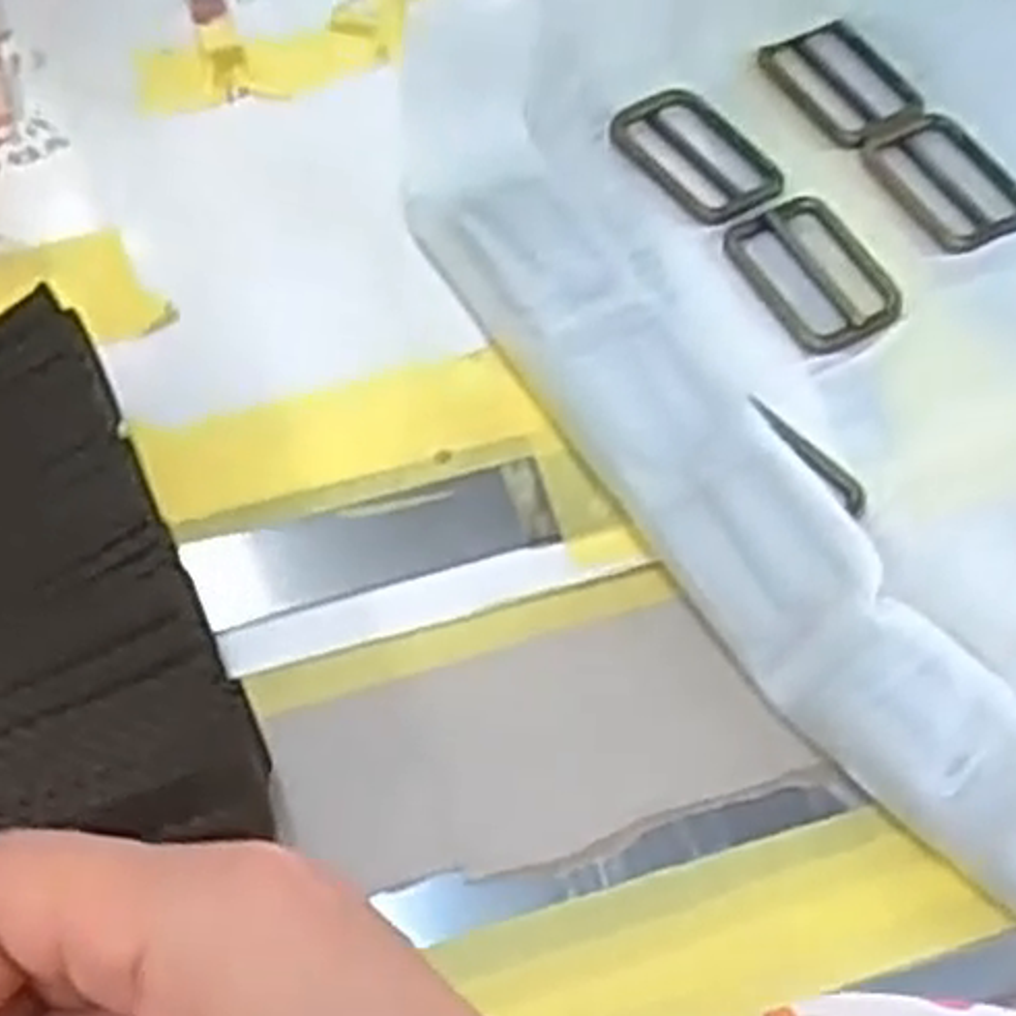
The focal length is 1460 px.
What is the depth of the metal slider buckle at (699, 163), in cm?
37.8
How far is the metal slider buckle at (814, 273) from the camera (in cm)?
35.9
